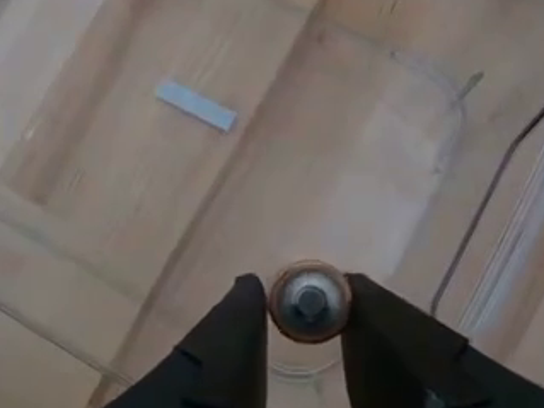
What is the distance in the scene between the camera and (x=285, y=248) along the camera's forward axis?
0.766ft

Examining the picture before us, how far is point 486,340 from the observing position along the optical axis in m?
0.22

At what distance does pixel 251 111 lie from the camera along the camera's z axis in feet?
0.80

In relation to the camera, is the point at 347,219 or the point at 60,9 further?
the point at 60,9

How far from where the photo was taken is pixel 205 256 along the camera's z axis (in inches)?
9.29

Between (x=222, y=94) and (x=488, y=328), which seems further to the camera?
(x=222, y=94)

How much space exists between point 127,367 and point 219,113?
117 millimetres

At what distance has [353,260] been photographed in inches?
9.06

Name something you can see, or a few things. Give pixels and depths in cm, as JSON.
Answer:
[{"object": "battery", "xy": [309, 301], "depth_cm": 9.4}]

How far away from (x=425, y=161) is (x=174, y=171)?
0.11 metres

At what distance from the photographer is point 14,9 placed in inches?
10.45

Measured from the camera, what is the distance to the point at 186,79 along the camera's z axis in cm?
25.0

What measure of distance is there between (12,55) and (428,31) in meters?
0.20

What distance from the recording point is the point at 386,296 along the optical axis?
0.09 metres

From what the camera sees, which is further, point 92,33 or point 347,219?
point 92,33

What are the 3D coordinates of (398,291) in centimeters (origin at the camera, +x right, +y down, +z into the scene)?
(5.1, 3.5, 22.7)

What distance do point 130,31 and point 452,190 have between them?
16.2 cm

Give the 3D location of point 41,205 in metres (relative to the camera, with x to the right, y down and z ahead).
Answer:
(-0.105, 0.001, 0.247)
